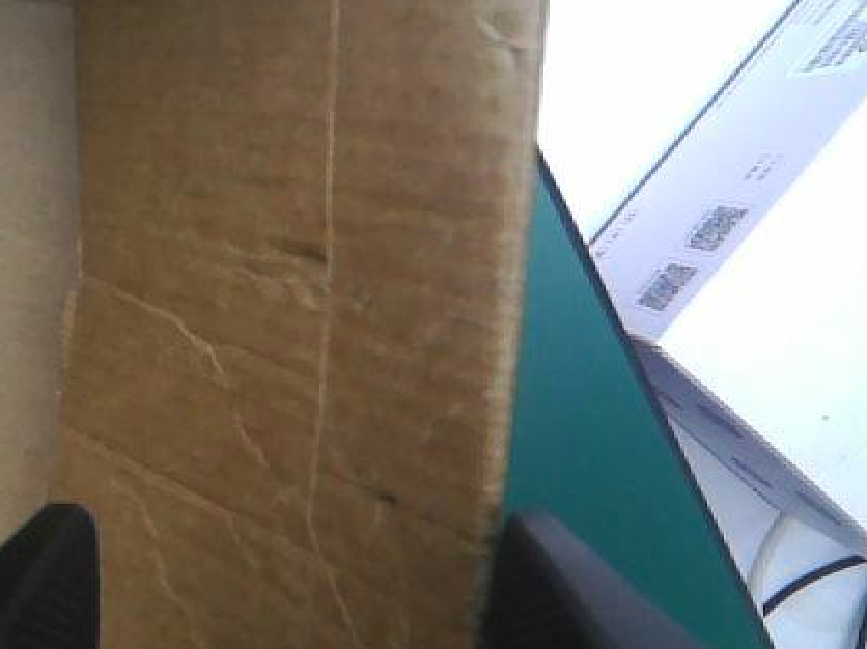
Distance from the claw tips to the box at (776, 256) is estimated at 15.7 cm.
